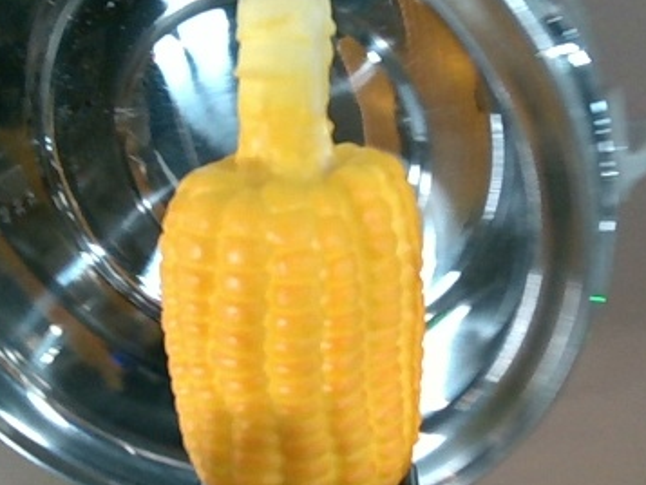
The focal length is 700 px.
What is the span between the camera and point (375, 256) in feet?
0.406

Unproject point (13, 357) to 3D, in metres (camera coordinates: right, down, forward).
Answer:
(-0.117, 0.044, 0.271)

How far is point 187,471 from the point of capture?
268 mm

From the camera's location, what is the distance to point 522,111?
0.181 metres

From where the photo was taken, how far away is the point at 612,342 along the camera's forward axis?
352mm

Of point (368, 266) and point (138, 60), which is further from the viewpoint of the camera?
point (138, 60)

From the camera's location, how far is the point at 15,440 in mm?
269

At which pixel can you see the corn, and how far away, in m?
[295,380], 0.122 m

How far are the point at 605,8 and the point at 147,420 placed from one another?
25.1 cm

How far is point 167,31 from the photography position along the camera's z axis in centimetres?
28.5

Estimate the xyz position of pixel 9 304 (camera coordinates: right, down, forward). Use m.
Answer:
(-0.121, 0.024, 0.276)

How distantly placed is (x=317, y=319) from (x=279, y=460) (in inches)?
1.12

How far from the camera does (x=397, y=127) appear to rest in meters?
0.295

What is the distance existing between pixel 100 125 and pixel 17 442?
0.131m

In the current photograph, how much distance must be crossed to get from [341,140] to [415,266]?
0.592 feet

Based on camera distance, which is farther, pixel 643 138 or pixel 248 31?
pixel 643 138

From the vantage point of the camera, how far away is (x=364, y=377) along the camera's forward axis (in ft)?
0.415

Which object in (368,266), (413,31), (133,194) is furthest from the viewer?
(133,194)
